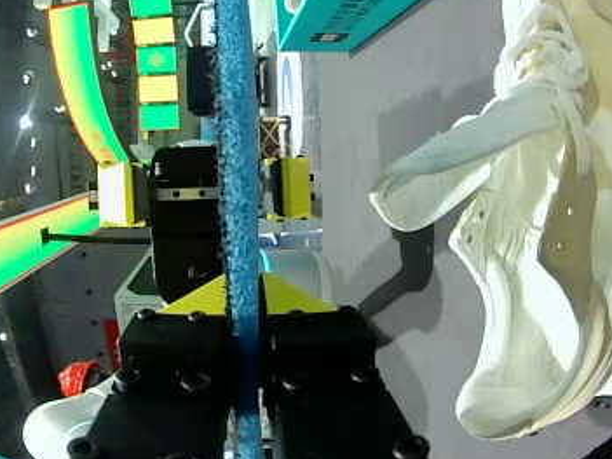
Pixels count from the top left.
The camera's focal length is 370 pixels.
What is the distance between the camera and the spot at [419, 61]? I need it in centimeters. 40.6 centimetres, roughly.
Taking the spot at [185, 219] as the reference, how far behind it is the spot at [86, 152] in depth? I need it in centimeters. My estimate is 670.6 centimetres.
How much more distant from the viewpoint is the spot at [23, 196] than the spot at [393, 13]? I need it in centimeters. That's about 497.0 centimetres.
300 centimetres: is the spot at [39, 234] farther than that from the camera? Write 1 for yes and 0 for no. 1
What depth would a depth sensor at the camera report for the spot at [410, 304]? I need it in centimeters. Approximately 49.8 centimetres.
